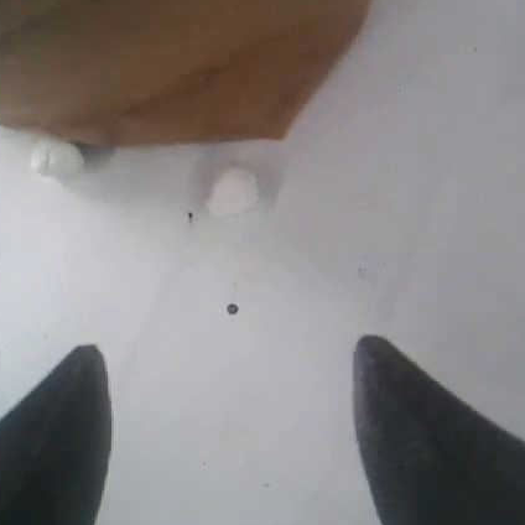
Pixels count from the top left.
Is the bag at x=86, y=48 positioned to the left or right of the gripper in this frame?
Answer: Left
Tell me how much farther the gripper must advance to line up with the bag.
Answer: ~80 mm
